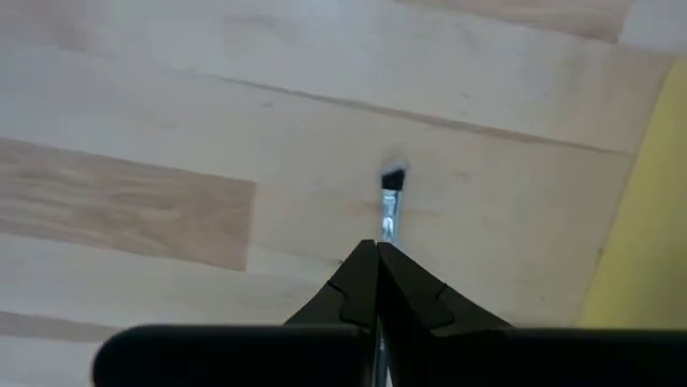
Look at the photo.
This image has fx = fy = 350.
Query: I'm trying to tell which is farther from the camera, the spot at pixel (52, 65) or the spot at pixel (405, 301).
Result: the spot at pixel (52, 65)
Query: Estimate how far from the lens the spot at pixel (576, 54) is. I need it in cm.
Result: 15.1 centimeters
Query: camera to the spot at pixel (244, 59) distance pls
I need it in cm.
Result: 15.2 centimeters
